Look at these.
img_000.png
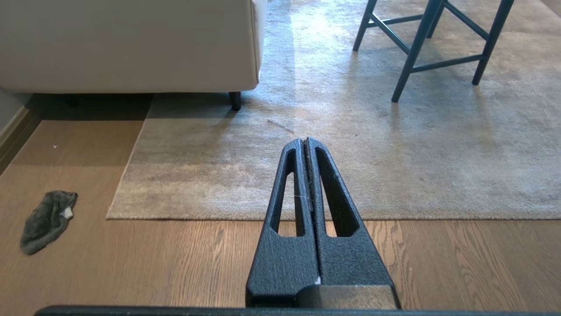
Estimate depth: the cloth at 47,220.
78.8 cm.
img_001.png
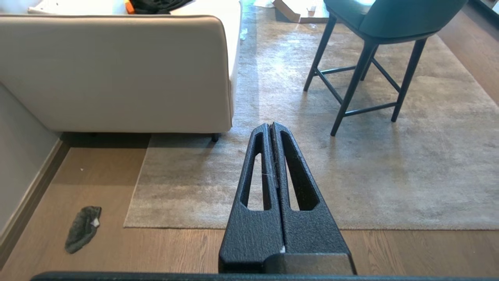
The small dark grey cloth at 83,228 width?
11.1 cm.
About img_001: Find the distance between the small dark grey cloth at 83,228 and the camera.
101.0 cm.
